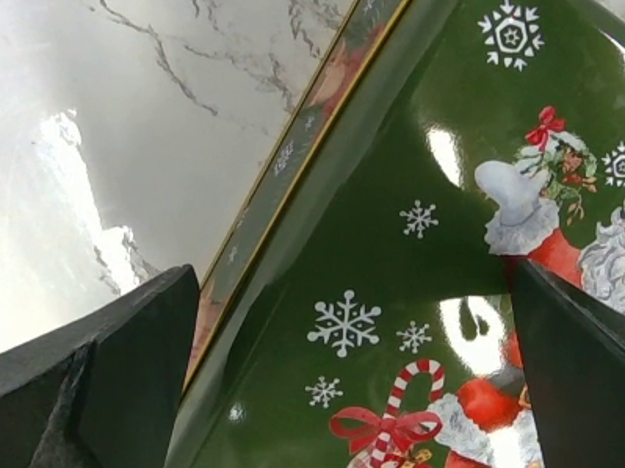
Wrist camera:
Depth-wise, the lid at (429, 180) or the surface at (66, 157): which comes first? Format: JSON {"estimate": "lid at (429, 180)"}
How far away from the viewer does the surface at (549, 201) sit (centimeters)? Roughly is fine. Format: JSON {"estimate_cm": 14}
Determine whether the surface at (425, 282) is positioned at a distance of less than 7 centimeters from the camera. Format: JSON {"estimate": false}
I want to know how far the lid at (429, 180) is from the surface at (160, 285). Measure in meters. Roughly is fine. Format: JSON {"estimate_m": 0.06}
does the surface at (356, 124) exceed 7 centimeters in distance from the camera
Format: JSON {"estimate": true}
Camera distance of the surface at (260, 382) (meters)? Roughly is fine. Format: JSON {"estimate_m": 0.15}
